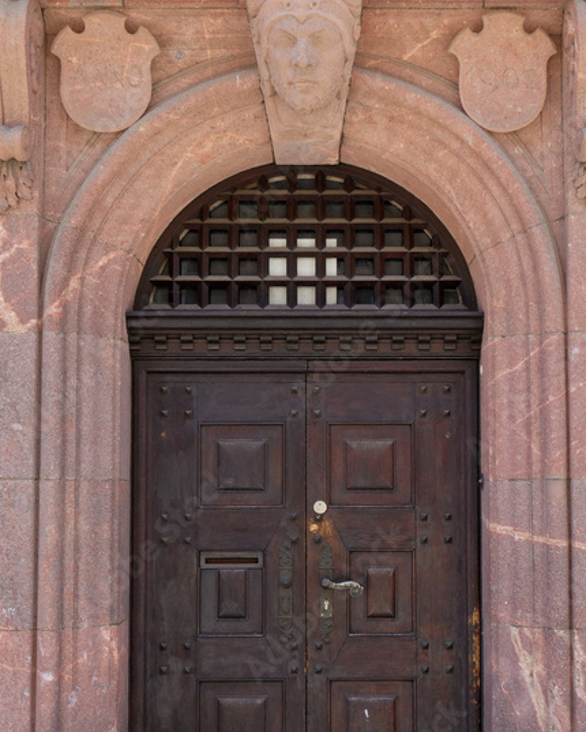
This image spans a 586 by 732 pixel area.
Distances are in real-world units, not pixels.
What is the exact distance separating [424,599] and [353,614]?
0.31m

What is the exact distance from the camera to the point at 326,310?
14.9 ft

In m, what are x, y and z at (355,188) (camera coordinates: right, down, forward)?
(0.27, -0.78, 4.61)

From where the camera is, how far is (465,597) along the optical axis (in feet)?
14.7

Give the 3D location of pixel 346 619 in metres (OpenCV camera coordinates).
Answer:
(0.23, 1.10, 4.49)

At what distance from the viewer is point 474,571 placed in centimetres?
449

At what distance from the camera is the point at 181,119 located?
170 inches

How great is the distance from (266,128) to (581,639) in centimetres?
243

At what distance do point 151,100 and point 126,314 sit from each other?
90 cm

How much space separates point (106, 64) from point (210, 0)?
50 centimetres

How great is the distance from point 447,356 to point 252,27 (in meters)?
1.60

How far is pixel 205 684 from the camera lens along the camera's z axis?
4.48 metres

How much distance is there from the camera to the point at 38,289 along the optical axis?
4200 millimetres

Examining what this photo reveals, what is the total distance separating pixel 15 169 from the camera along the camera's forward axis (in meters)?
4.19

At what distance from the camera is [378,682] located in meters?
4.48

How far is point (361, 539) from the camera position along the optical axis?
14.8 feet

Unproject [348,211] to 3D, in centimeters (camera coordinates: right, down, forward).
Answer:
(24, -68, 461)

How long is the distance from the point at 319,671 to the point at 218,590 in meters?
0.55
